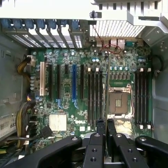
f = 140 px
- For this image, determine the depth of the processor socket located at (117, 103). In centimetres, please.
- The estimated depth of the processor socket located at (117, 103) from the camera is 35.9 cm.
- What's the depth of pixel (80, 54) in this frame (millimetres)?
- Pixel (80, 54) has a depth from the camera of 369 mm.
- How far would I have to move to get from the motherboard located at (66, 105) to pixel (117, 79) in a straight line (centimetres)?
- The direct distance between the motherboard located at (66, 105) and pixel (117, 79) works out to 15.1 cm.
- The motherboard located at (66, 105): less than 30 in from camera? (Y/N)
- Y
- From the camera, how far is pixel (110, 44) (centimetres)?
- Seen from the camera, pixel (110, 44) lies at a depth of 34.2 cm.
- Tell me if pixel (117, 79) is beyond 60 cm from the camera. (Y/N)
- N
